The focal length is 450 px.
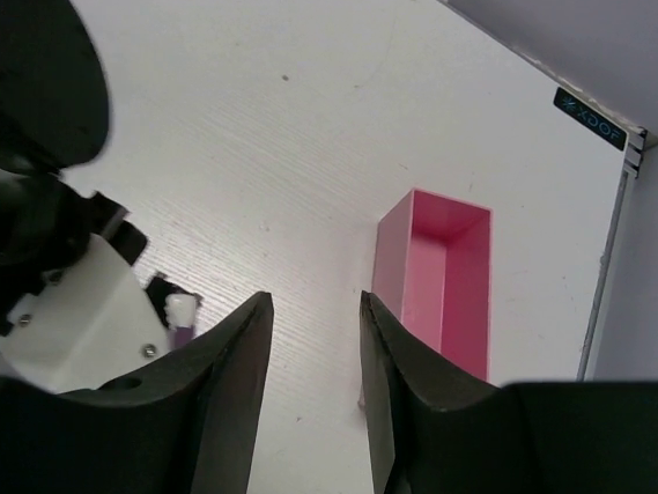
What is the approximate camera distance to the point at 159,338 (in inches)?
7.07

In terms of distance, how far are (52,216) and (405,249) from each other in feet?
0.760

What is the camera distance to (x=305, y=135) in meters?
0.429

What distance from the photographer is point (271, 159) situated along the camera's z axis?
41.1 centimetres

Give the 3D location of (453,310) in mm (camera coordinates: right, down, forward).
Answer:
(109, 55, 392)

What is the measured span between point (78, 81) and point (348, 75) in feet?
1.212

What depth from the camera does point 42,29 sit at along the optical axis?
0.119 meters

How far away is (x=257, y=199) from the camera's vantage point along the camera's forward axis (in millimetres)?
395

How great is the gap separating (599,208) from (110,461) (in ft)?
1.878

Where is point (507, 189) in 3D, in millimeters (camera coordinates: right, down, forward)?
(190, -62, 480)

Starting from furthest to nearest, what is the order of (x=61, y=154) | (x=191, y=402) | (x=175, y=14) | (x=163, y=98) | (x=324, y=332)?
(x=175, y=14), (x=163, y=98), (x=324, y=332), (x=61, y=154), (x=191, y=402)

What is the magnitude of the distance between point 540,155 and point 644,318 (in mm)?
206

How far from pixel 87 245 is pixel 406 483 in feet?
0.611

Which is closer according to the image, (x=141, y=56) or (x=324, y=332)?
(x=324, y=332)

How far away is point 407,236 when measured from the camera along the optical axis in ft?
1.129

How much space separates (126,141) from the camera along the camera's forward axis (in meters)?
0.379

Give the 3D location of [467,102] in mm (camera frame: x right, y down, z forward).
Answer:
(154, -161, 502)

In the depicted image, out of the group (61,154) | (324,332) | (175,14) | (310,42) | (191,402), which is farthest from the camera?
(310,42)

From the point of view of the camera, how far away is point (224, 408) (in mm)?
87

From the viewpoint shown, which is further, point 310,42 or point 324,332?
point 310,42

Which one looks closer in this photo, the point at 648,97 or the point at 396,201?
the point at 396,201

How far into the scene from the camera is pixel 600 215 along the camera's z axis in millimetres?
508

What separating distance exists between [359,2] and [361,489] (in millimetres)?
483
